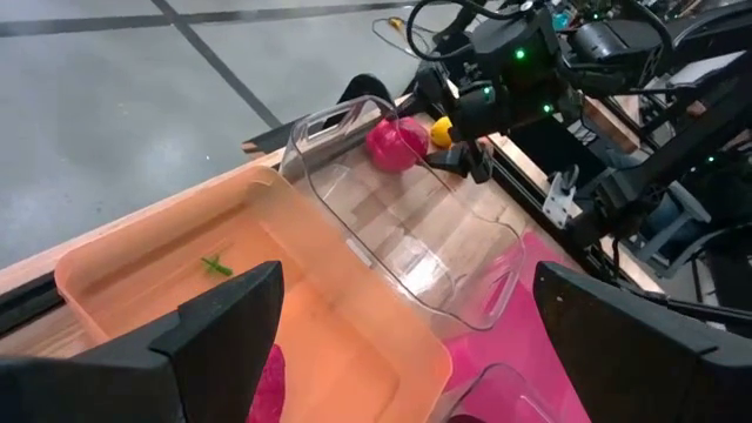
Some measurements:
Along the line the hand is pointing, how far ahead of the fingertips does the red blob at <397, 136> lie?
A. 881 mm
B. 437 mm
Answer: B
